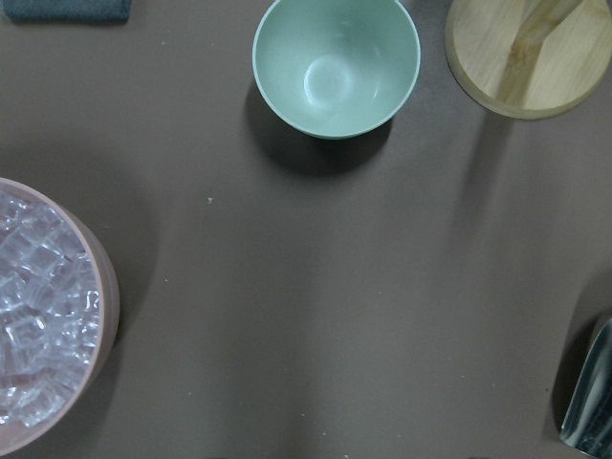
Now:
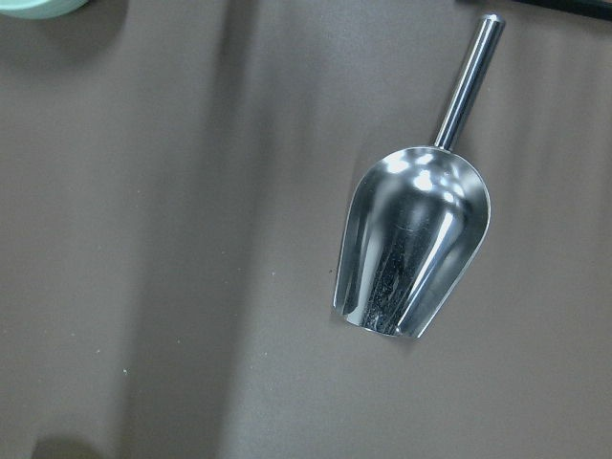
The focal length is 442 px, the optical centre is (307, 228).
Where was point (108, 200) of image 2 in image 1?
[352, 299]
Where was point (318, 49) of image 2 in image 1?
[553, 190]
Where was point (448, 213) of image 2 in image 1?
out of view
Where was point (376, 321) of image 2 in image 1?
[594, 447]
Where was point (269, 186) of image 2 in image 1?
[498, 306]
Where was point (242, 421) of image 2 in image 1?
out of view
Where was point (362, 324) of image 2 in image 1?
[577, 446]
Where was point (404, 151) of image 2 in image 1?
out of view
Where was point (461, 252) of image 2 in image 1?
out of view
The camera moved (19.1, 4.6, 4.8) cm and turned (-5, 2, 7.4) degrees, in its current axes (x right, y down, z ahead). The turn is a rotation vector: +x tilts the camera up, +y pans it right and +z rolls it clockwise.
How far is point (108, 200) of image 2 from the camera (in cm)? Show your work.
In image 1: (352, 299)
Lens distortion: small
With the camera's turn undone = (352, 299) rotated by (5, -2, -7.4) degrees = (342, 255)
Disparity in x = 342 − 108 = 234 px
Pixels from centre = 342 − 307 = 35 px
Depth = (focal length × move right − pixels from centre × move ahead) / disparity = (442 × 19.1 − 35 × 4.8) / 234 = (8442.2 − 168) / 234 = 8274.2 / 234 = 35.4 cm
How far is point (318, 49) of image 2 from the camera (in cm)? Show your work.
In image 1: (553, 190)
Lens distortion: small
With the camera's turn undone = (553, 190) rotated by (5, -2, -7.4) degrees = (527, 121)
Disparity in x = 527 − 318 = 209 px
Pixels from centre = 527 − 307 = 220 px
Depth = (focal length × move right − pixels from centre × move ahead) / disparity = (442 × 19.1 − 220 × 4.8) / 209 = (8442.2 − 1056) / 209 = 7386.2 / 209 = 35.3 cm
